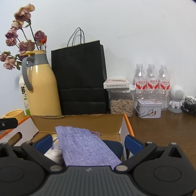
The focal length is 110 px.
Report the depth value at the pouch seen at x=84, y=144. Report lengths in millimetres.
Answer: 207 mm
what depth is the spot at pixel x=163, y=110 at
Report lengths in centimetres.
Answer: 49.1 cm
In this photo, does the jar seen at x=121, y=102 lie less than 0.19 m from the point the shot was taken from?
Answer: No
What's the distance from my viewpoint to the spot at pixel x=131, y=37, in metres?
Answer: 0.488 m
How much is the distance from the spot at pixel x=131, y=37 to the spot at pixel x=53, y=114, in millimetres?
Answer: 514 mm
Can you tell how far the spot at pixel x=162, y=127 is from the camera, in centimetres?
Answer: 34.3 cm
